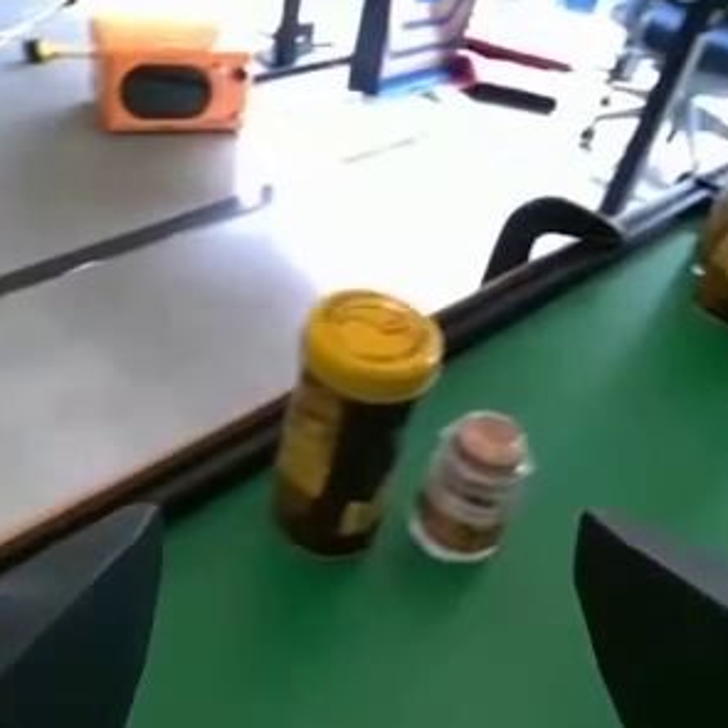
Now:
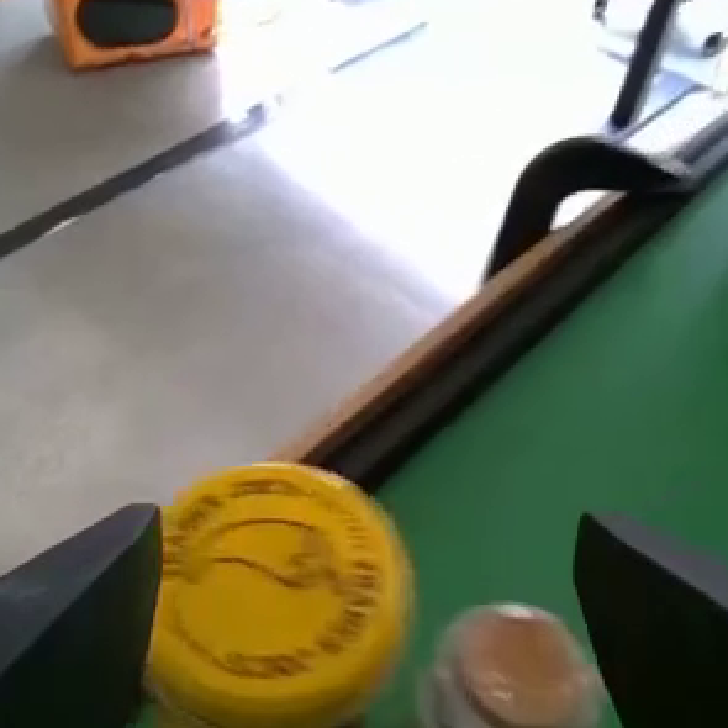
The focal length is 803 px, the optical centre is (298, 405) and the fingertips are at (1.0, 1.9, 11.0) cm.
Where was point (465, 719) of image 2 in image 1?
[457, 464]
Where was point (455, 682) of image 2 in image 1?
[453, 446]
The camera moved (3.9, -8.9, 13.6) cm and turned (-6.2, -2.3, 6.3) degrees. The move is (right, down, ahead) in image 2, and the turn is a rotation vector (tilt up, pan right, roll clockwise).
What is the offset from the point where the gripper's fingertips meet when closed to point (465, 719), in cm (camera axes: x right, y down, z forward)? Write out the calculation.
Match in image 1: (457, 464)
Lens distortion: small
With the camera's turn undone = (457, 464) rotated by (6.2, 2.3, -6.3) degrees = (491, 358)
Parallax in y = 358 - 719 = -361 px
Pixels from centre = 358 - 405 = -47 px
Depth = (focal length * move down - pixels from centre * move ahead) / parallax = (803 * (-8.9) - (-47) * 13.6) / (-361) = (-7146.7 - (-639.2)) / (-361) = -6507.5 / (-361) = 18.0 cm
Right of the camera = (x - centre x) * depth / focal length = (465 - 298) * 18.0 / 803 = 3.7 cm
Down from the camera = (y - centre y) * depth / focal length = (719 - 405) * 18.0 / 803 = 7.0 cm
From the fingertips = (right, down, depth) - fingertips = (3.7, 7.0, 18.0) - (1.0, 1.9, 11.0) = (2.7, 5.1, 7.0) cm
Between the fingers? no
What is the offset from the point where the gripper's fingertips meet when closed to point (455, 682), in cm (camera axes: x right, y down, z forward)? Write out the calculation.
Match in image 1: (453, 446)
Lens distortion: small
With the camera's turn undone = (453, 446) rotated by (6.2, 2.3, -6.3) degrees = (486, 340)
Parallax in y = 340 - 682 = -342 px
Pixels from centre = 340 - 405 = -65 px
Depth = (focal length * move down - pixels from centre * move ahead) / parallax = (803 * (-8.9) - (-65) * 13.6) / (-342) = (-7146.7 - (-884)) / (-342) = -6262.7 / (-342) = 18.3 cm
Right of the camera = (x - centre x) * depth / focal length = (455 - 298) * 18.3 / 803 = 3.6 cm
Down from the camera = (y - centre y) * depth / focal length = (682 - 405) * 18.3 / 803 = 6.3 cm
From the fingertips = (right, down, depth) - fingertips = (3.6, 6.3, 18.3) - (1.0, 1.9, 11.0) = (2.6, 4.4, 7.3) cm
Between the fingers? no
